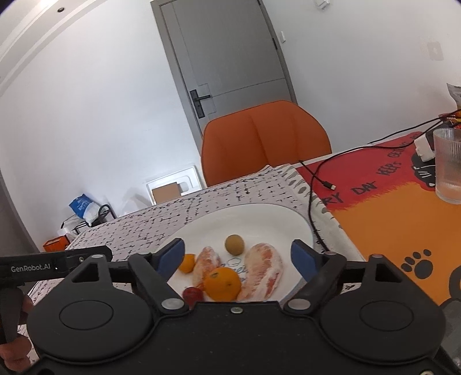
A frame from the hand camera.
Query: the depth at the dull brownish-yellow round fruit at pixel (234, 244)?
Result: Around 10.6 inches.
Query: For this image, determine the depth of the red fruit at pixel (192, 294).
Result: Approximately 8.1 inches.
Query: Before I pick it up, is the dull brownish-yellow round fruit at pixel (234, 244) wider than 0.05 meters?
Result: No.
